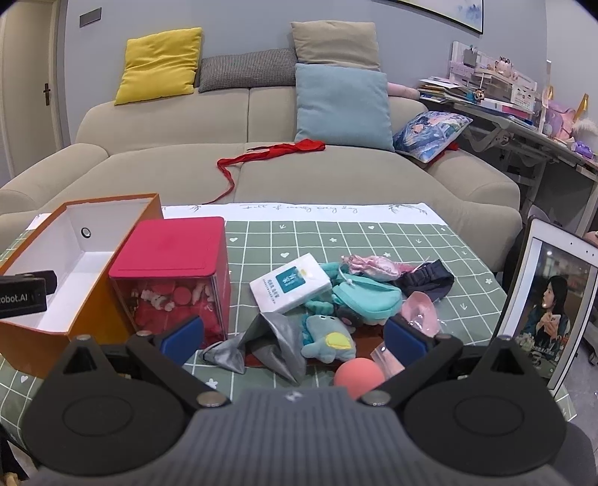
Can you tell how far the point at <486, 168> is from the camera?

34.1 in

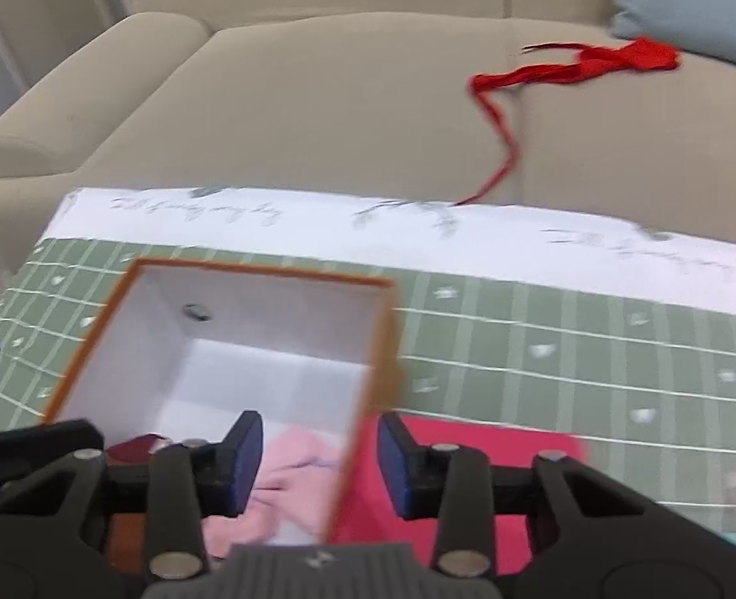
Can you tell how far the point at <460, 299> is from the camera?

17.5 in

